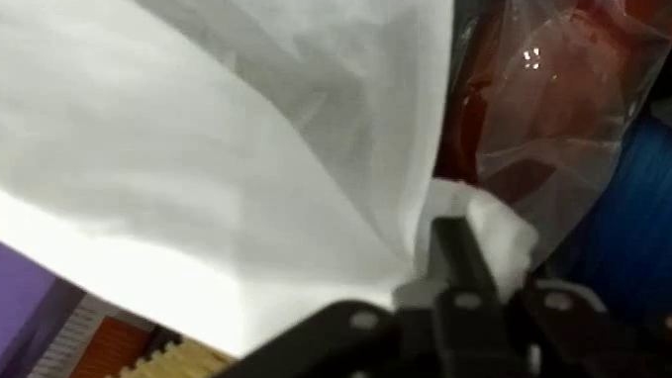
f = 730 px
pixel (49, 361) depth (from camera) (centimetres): 35.0
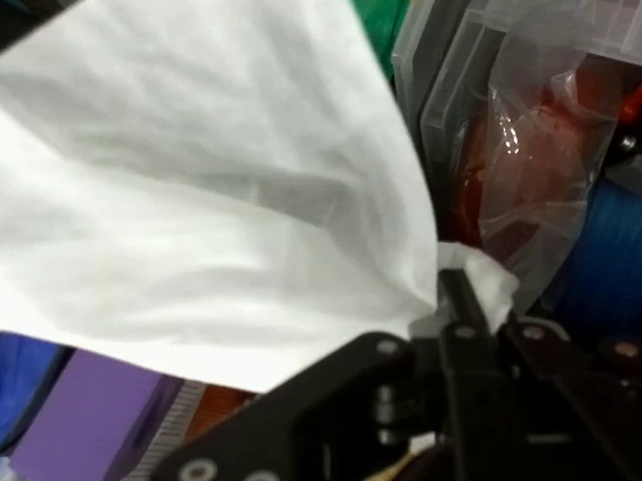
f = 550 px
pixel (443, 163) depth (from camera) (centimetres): 34.2
